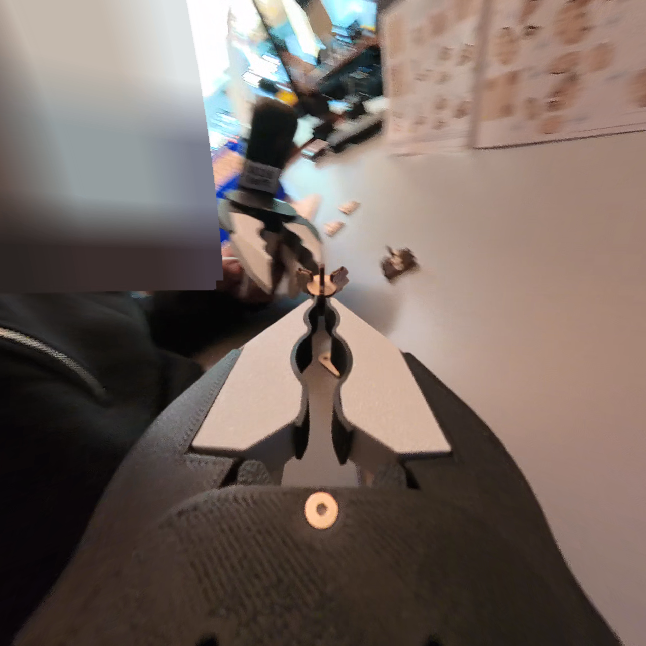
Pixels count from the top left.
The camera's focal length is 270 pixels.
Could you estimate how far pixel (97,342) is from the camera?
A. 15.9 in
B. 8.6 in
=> B.
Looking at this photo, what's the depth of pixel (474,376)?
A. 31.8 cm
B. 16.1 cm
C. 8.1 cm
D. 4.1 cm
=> B.
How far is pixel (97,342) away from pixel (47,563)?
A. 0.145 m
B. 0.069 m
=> A.
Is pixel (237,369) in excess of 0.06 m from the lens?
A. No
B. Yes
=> B.
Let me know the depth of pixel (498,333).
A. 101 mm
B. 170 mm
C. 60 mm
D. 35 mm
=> B.
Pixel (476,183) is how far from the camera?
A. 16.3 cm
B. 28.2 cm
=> B.
